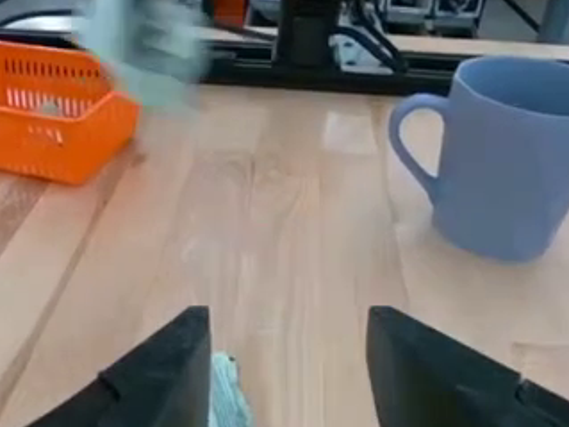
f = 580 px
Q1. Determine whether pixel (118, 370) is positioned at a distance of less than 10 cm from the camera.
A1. yes

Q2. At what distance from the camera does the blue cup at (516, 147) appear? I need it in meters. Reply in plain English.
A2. The distance between the lens and the blue cup at (516, 147) is 0.309 m.

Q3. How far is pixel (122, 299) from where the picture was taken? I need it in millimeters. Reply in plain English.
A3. Pixel (122, 299) appears at a camera distance of 302 mm.

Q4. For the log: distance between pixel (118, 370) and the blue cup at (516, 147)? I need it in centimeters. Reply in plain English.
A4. The 3D distance between pixel (118, 370) and the blue cup at (516, 147) comes to 27.9 cm.

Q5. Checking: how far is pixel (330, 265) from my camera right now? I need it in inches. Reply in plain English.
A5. In camera coordinates, pixel (330, 265) has a depth of 13.4 in.

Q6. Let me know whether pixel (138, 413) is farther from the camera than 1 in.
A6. yes

